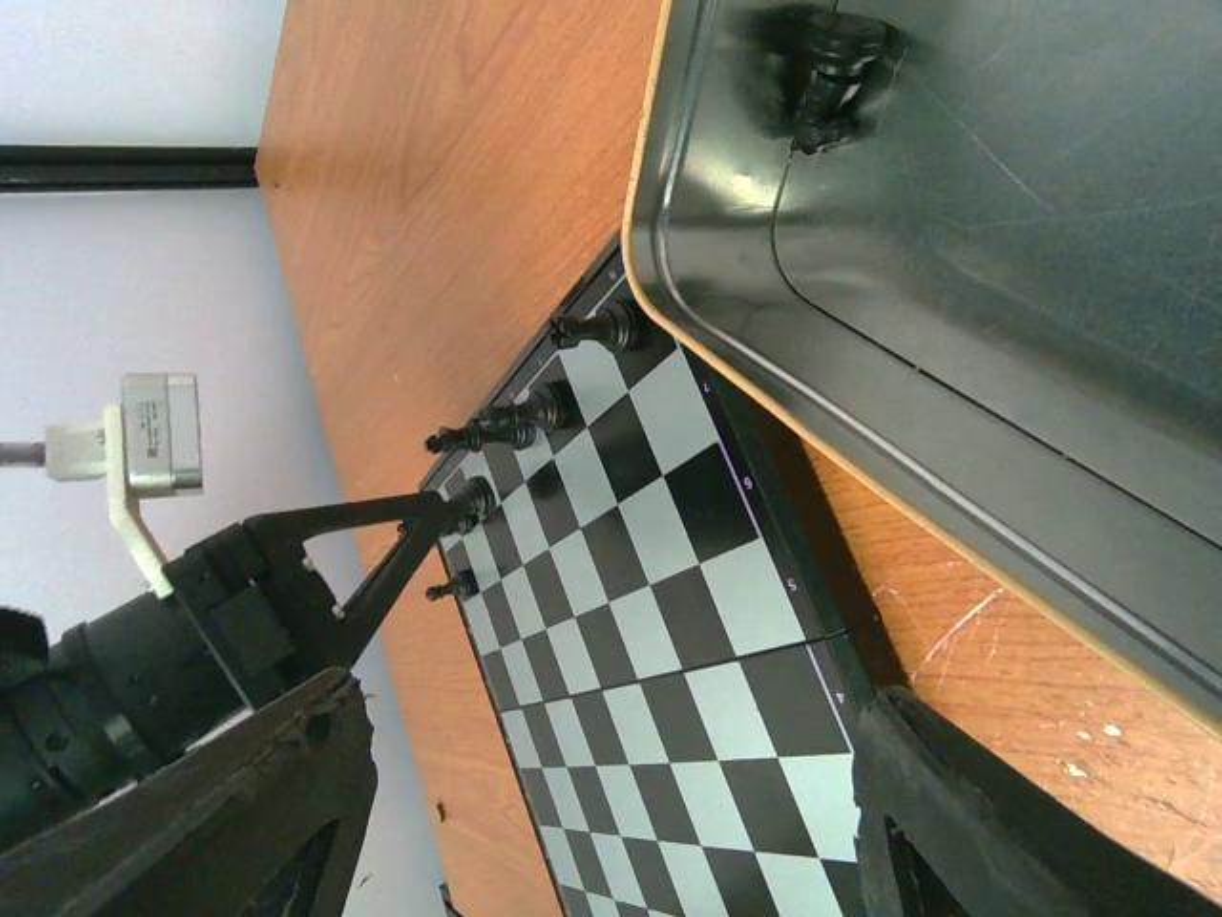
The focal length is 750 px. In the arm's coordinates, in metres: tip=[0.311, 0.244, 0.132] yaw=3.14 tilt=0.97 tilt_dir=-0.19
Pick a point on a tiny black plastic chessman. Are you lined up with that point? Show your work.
Tiny black plastic chessman: pixel (613, 325)
Where the gripper would land if lowered straight down: (1074, 502)
Gap right in the picture ≈ -0.135 m
Gap up in the picture ≈ 0.024 m
Picture right, in the arm's axes = (cos(yaw), sin(yaw)) = (cos(3.14), sin(3.14)) = (-1.000, 0.002)
Picture up, in the arm's axes = (-sin(yaw), cos(yaw)) = (-0.002, -1.000)
Move = gap right * picture right + gap up * picture up = -0.135 * (-1.000, 0.002) + 0.024 * (-0.002, -1.000) = (0.135, -0.024) m
Target = tip + move = (0.311, 0.244) + (0.135, -0.024) = (0.446, 0.220) m
Distance to move = sqrt(0.135^2 + (-0.024)^2) = 0.137 m
Lined up (within 0.02 m)? 0.137 >= 0.02, so no
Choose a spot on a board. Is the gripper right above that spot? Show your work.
Board: pixel (659, 629)
Where the gripper would land if lowered straight down: (1074, 502)
Gap right in the picture ≈ -0.121 m
Gap up in the picture ≈ -0.085 m
Picture right, in the arm's axes = (cos(yaw), sin(yaw)) = (cos(3.14), sin(3.14)) = (-1.000, 0.002)
Picture up, in the arm's axes = (-sin(yaw), cos(yaw)) = (-0.002, -1.000)
Move = gap right * picture right + gap up * picture up = -0.121 * (-1.000, 0.002) + (-0.085) * (-0.002, -1.000) = (0.121, 0.085) m
Target = tip + move = (0.311, 0.244) + (0.121, 0.085) = (0.432, 0.329) m
Distance to move = sqrt(0.121^2 + 0.085^2) = 0.148 m
Lined up (within 0.02 m)? 0.148 >= 0.02, so no
